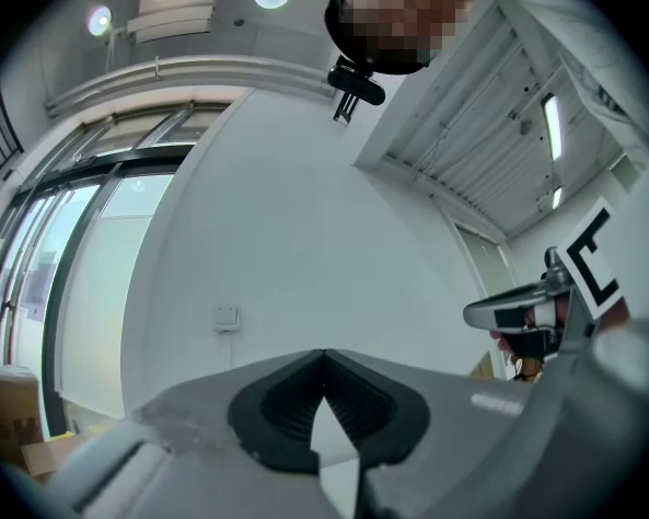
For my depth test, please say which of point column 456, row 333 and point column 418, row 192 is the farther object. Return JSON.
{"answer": "point column 418, row 192"}

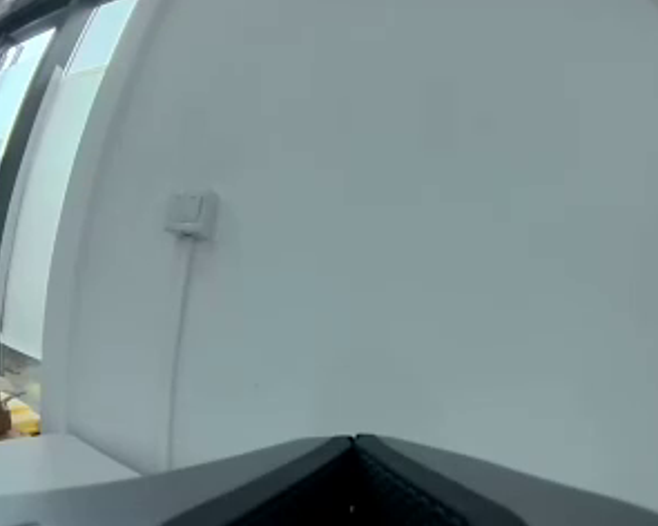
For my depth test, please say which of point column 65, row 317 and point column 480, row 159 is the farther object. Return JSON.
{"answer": "point column 65, row 317"}

